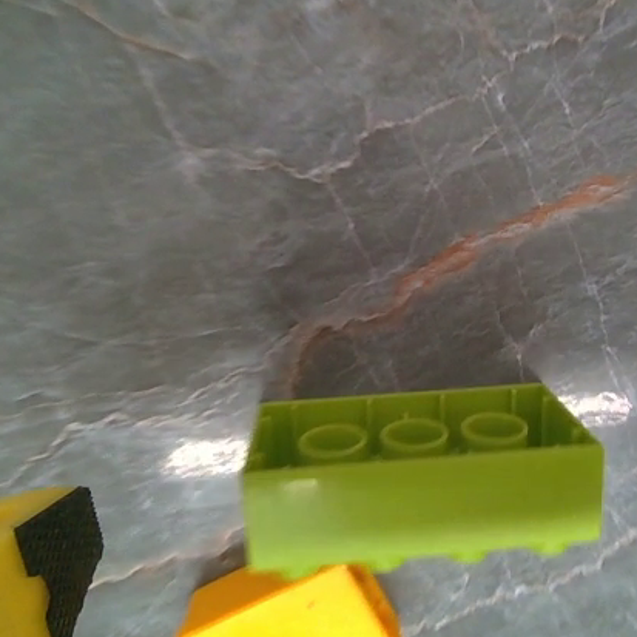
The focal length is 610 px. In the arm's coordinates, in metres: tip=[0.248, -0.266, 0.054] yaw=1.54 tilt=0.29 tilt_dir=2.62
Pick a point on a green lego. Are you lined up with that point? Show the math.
Green lego: pixel (380, 481)
Going straight down, the gripper lands at: (383, 482)
Error right in the picture ≈ 0.000 m
Error up in the picture ≈ 0.001 m
Picture right, in the arm's axes = (cos(yaw), sin(yaw)) = (cos(1.54), sin(1.54)) = (0.031, 1.000)
Picture up, in the arm's axes = (-sin(yaw), cos(yaw)) = (-1.000, 0.031)
Move = error right × picture right + error up × picture up = 0.000 × (0.031, 1.000) + 0.001 × (-1.000, 0.031) = (-0.001, 0.000) m
Target = tip + move = (0.248, -0.266) + (-0.001, 0.000) = (0.247, -0.266) m
Distance to move = √((-0.001)² + 0.000²) = 0.001 m
Lined up (within 0.02 m)? 0.001 < 0.02, so yes
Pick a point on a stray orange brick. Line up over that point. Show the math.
Stray orange brick: pixel (332, 616)
Going straight down, the gripper lands at: (383, 482)
Error right in the picture ≈ -0.010 m
Error up in the picture ≈ -0.038 m
Picture right, in the arm's axes = (cos(yaw), sin(yaw)) = (cos(1.54), sin(1.54)) = (0.031, 1.000)
Picture up, in the arm's axes = (-sin(yaw), cos(yaw)) = (-1.000, 0.031)
Move = error right × picture right + error up × picture up = -0.010 × (0.031, 1.000) + (-0.038) × (-1.000, 0.031) = (0.038, -0.011) m
Target = tip + move = (0.248, -0.266) + (0.038, -0.011) = (0.286, -0.277) m
Distance to move = √(0.038² + (-0.011)²) = 0.040 m
Already lined up (within 0.02 m)? 0.040 ≥ 0.02, so no
